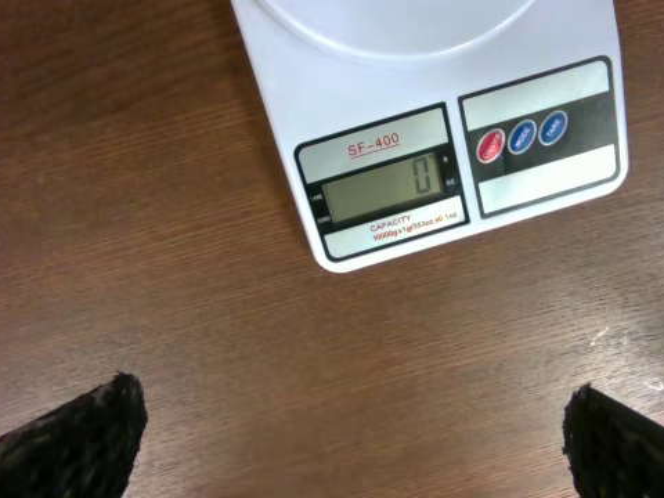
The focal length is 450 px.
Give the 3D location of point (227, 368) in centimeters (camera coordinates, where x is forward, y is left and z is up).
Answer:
(23.7, 5.4, -6.2)

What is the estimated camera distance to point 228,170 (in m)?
0.218

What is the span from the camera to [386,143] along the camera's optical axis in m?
0.193

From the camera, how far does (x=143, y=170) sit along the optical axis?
0.218 meters

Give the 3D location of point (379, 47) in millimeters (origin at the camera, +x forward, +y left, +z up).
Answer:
(172, -19, 78)

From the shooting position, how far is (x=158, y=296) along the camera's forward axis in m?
0.230

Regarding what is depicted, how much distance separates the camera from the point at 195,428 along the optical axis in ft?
0.800

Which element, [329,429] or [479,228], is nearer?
[479,228]

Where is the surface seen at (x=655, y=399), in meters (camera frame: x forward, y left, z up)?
(0.237, -0.181, -0.084)

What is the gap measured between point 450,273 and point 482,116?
7.8 cm

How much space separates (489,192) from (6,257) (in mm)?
233

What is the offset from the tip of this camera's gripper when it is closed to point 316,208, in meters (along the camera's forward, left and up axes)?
(0.106, 0.012, 0.052)

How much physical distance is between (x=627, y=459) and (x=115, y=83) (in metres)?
0.232

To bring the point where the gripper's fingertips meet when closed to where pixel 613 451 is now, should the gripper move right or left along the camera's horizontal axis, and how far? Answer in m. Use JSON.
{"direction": "right", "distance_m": 0.045}

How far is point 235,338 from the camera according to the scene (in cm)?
23.4

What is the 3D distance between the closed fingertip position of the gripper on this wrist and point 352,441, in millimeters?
166

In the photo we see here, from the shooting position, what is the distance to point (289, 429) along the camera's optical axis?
244mm

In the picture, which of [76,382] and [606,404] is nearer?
[606,404]

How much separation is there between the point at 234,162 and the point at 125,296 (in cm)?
8.7

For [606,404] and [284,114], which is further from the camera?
[284,114]

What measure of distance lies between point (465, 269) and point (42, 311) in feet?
0.700

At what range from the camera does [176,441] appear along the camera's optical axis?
9.67 inches

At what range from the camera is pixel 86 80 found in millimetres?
211

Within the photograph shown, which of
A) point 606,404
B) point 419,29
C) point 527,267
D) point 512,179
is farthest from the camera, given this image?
point 527,267

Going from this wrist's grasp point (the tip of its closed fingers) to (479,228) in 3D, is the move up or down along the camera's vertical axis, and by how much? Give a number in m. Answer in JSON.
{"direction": "up", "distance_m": 0.043}

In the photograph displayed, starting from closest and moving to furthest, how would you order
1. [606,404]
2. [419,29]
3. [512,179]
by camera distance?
1. [606,404]
2. [419,29]
3. [512,179]

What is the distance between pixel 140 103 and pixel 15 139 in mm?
60
